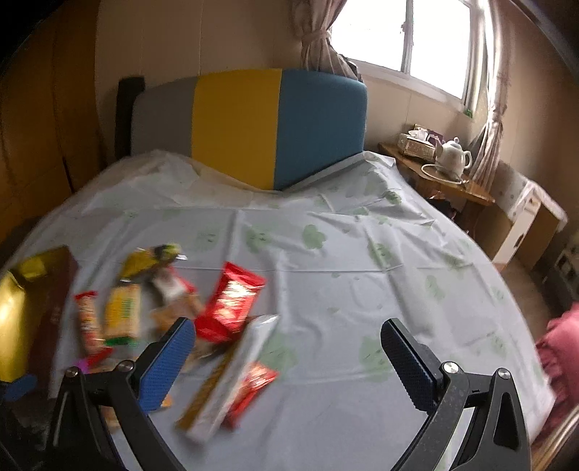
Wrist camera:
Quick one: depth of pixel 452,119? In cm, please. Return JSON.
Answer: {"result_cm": 94.1}
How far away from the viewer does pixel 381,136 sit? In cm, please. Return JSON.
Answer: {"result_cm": 105.5}
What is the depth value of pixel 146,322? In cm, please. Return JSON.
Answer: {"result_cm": 24.1}
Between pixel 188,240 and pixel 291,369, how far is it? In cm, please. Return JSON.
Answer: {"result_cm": 27.5}
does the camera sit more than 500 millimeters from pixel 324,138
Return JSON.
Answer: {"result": true}
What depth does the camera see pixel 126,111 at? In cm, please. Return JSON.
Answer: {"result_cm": 76.7}
